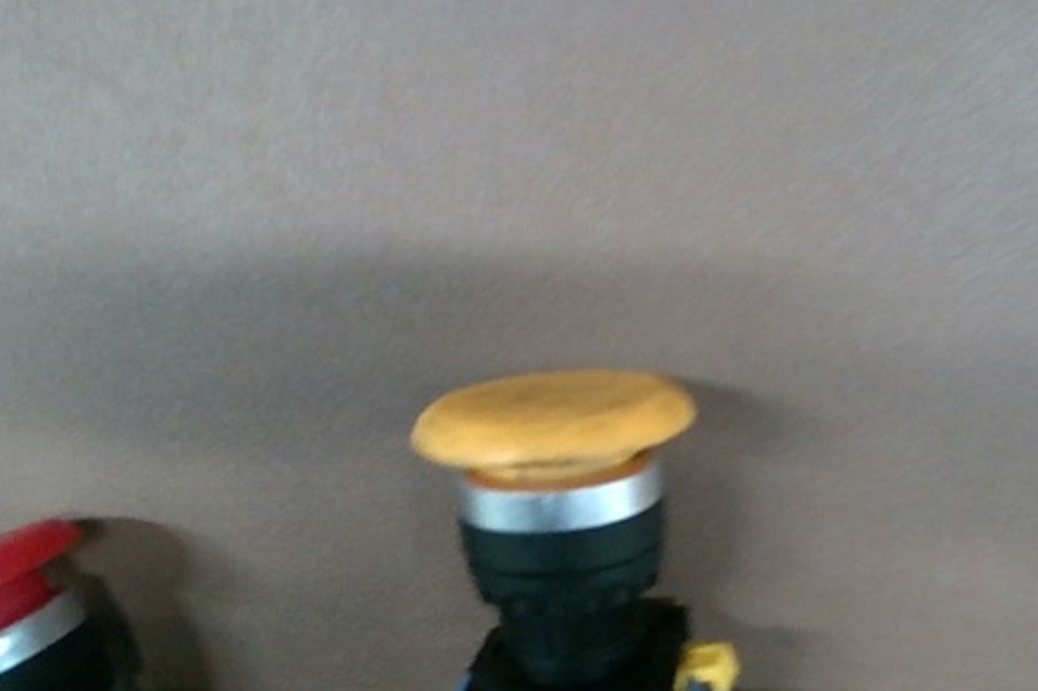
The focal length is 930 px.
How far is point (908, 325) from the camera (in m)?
0.140
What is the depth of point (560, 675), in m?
0.128
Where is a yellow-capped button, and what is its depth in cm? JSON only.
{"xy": [560, 427], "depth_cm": 12.2}
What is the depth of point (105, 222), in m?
0.152
